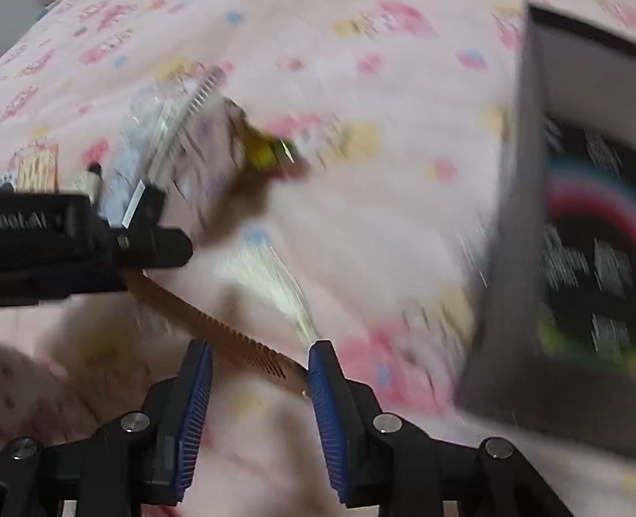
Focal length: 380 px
the surface at (289, 120) z-depth (metres): 0.296
camera depth of the surface at (98, 381) (metres): 0.183
depth of the surface at (432, 473) (metres): 0.063
camera range to the surface at (200, 165) (metres): 0.231
excess range of the surface at (191, 91) relative to the surface at (564, 282) (metres): 0.111
the surface at (154, 10) depth estimate (metres): 0.447
